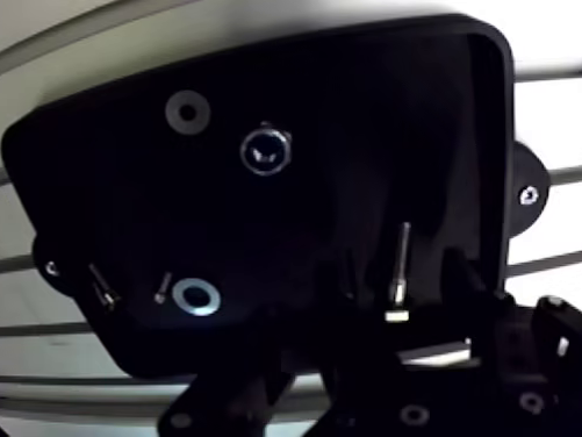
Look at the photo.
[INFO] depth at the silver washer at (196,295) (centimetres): 20.1
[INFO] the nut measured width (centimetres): 1.8
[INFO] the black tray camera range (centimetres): 16.0
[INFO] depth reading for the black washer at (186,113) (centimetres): 15.7
